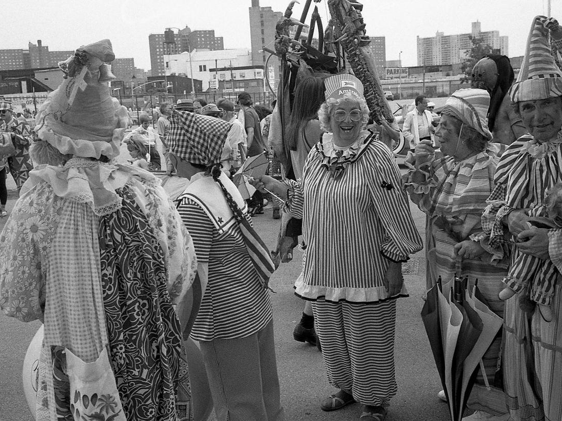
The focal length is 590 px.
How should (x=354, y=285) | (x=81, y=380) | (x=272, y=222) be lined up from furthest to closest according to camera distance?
(x=272, y=222) → (x=354, y=285) → (x=81, y=380)

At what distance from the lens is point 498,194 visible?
2.91 m

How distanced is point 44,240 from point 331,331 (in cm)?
196

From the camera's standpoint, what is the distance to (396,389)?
11.9ft

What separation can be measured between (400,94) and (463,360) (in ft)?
133

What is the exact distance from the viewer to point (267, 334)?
3.10 meters

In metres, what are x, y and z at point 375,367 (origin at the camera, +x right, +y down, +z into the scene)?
(0.56, 0.92, 3.43)

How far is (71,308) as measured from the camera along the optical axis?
6.98ft

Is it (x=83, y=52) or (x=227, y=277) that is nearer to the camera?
(x=83, y=52)

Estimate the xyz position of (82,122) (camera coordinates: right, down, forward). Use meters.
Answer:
(-0.76, -0.34, 2.28)

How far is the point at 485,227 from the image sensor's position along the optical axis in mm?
2911

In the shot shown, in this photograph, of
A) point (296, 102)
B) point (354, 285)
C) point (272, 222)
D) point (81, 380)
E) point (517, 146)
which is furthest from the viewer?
point (272, 222)

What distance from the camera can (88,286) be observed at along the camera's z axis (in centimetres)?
214

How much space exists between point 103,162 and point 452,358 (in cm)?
194

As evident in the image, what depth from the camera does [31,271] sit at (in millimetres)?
2136

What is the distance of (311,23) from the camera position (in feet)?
16.7

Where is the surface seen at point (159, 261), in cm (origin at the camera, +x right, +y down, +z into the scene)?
(-48, 20, 233)

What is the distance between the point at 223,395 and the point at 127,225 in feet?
3.81

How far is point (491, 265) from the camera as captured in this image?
3122mm

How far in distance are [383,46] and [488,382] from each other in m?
51.6

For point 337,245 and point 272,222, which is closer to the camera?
point 337,245

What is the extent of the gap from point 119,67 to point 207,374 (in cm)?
8230

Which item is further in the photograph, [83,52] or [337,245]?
[337,245]
